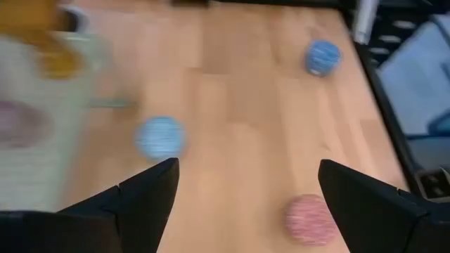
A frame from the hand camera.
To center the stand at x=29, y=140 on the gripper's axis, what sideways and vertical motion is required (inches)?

Left: 11.6 in and down: 2.8 in

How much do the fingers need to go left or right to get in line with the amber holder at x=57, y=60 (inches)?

Left: 6.7 in

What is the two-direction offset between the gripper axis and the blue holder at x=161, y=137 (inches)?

Left: 3.9 in and down: 2.4 in

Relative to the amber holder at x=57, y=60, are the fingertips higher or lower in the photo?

Lower

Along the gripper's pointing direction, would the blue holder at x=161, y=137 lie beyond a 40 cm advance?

No

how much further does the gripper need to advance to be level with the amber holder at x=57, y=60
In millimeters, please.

123 mm

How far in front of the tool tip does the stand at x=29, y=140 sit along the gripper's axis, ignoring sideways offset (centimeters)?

20.1 cm

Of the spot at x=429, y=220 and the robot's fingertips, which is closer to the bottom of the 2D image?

The spot at x=429, y=220

